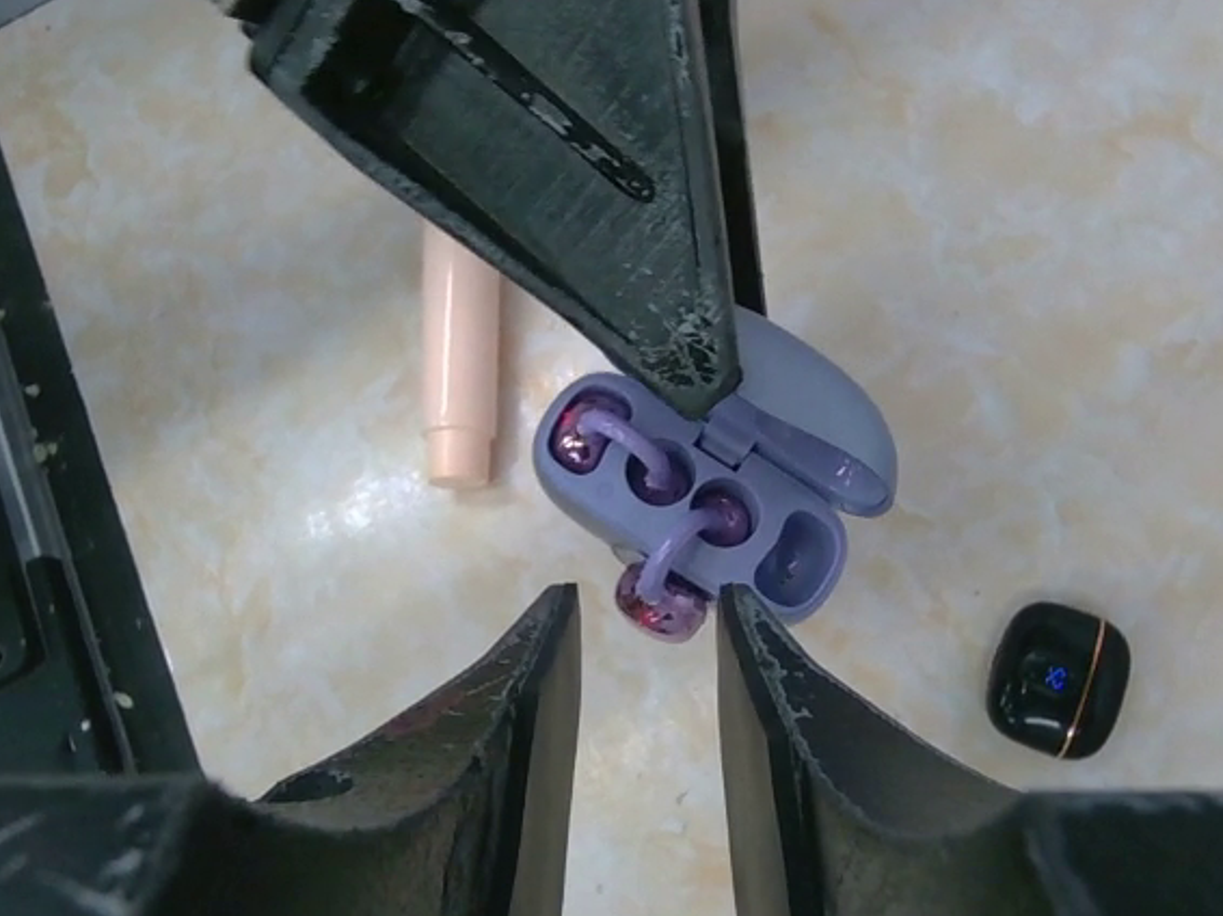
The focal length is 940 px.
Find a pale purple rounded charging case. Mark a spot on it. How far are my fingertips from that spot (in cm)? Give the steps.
Where the fingertips would meet: pixel (649, 604), depth ~ 14.9 cm
Pale purple rounded charging case: pixel (791, 441), depth ~ 16.6 cm
Ahead = object depth - fingertip depth = 16.6 - 14.9 = 1.7 cm
Right of the fingertips ~ 2.5 cm
Down from the fingertips ~ -2.6 cm
Straight-line distance = sqrt(ahead**2 + right**2 + down**2) = sqrt(1.7**2 + 2.5**2 + (-2.6)**2) = 4.0 cm
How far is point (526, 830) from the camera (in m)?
0.083
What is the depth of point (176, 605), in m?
0.408
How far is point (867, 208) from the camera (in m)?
0.408
